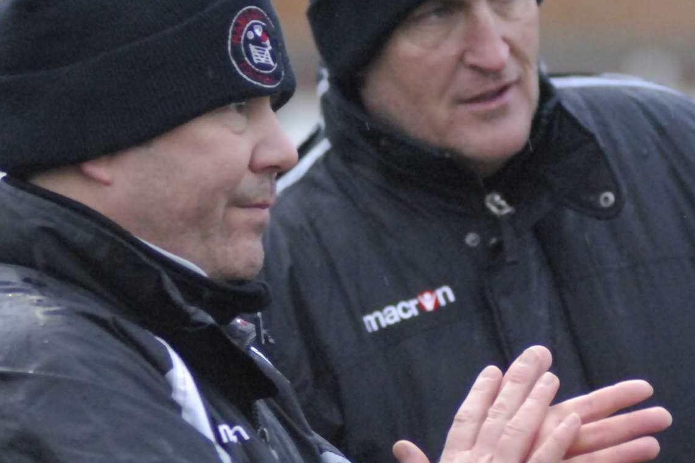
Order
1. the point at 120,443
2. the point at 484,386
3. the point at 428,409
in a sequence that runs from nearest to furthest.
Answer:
1. the point at 120,443
2. the point at 484,386
3. the point at 428,409

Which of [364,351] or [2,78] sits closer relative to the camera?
[2,78]

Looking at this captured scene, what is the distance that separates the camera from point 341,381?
17.8 feet

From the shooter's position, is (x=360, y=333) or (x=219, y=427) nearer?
(x=219, y=427)

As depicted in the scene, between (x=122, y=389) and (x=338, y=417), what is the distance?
1762 mm

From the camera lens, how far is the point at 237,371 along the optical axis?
405 cm

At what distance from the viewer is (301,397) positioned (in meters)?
5.40

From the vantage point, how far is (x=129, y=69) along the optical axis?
13.2 ft

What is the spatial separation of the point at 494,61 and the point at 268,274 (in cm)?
60

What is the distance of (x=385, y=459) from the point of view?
536cm

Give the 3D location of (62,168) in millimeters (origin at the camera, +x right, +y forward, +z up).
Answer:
(-362, 4090, 79)

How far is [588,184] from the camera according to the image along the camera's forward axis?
572cm

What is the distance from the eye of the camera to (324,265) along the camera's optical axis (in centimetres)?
567

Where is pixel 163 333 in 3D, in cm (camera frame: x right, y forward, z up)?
(-23, 395, -12)

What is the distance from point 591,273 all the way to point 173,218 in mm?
1679

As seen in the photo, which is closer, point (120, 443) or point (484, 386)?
point (120, 443)

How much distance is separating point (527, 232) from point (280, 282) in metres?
0.46

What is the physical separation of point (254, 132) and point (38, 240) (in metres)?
0.44

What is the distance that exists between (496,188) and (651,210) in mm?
285

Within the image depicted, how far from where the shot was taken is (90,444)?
3.56 m

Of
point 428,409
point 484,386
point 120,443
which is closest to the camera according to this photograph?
point 120,443

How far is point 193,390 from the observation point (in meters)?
3.87

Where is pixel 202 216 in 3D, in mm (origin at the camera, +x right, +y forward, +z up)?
(-187, 4149, 19)
